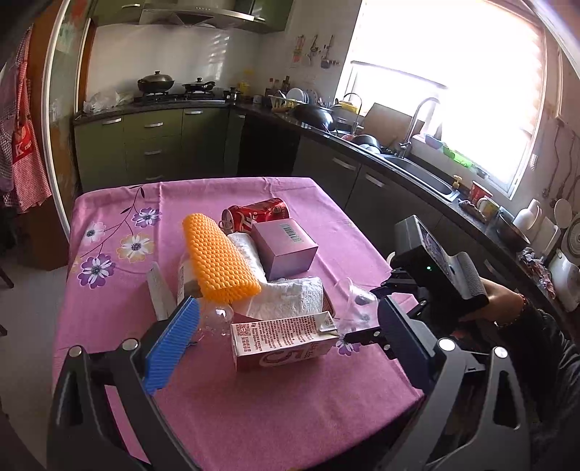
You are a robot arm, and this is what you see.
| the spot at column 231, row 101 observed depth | 155.8 centimeters. |
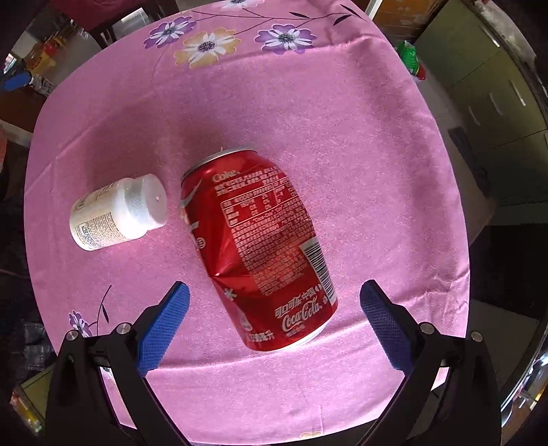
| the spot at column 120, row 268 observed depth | 14.3 centimeters. |
